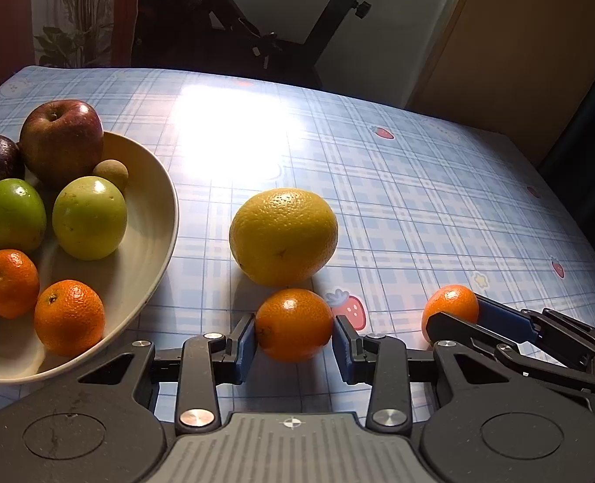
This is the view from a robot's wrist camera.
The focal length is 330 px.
**Question:** From the camera, how far is the cream bowl located at (155, 228)?
**Answer:** 178 mm

**Question:** Tell me if the desk located at (409, 210) is nearer to the camera than 600 mm.
**Answer:** Yes

**Question:** Looking at this photo, what's the depth of the point at (232, 177)?
**Answer:** 239 mm

**Question:** Estimate the distance between the camera and the point at (64, 105).
**Answer:** 159 mm

